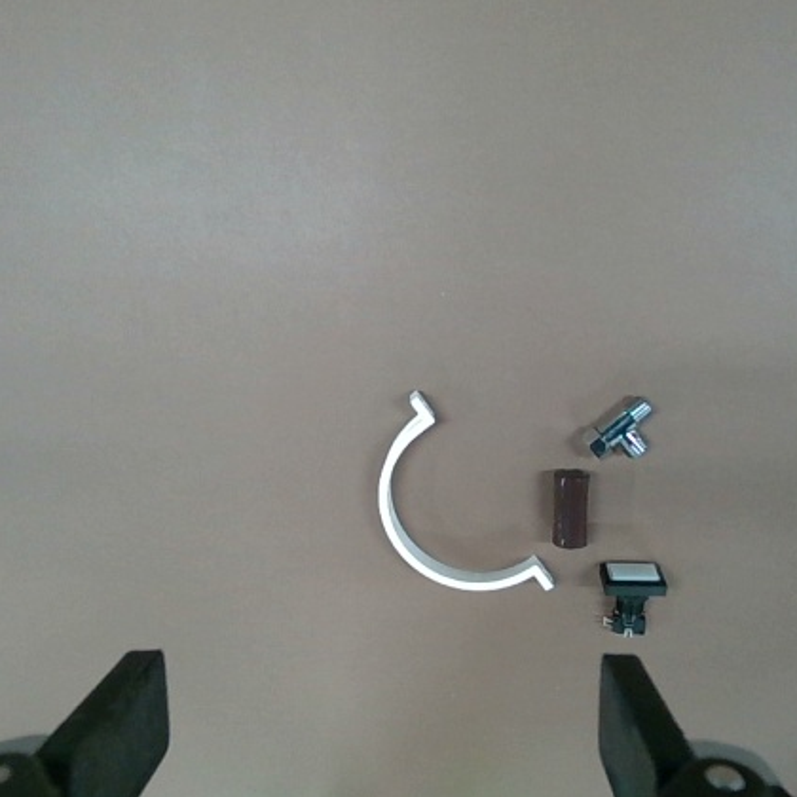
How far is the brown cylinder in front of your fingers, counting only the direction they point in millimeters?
431

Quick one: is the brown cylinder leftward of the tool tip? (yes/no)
No

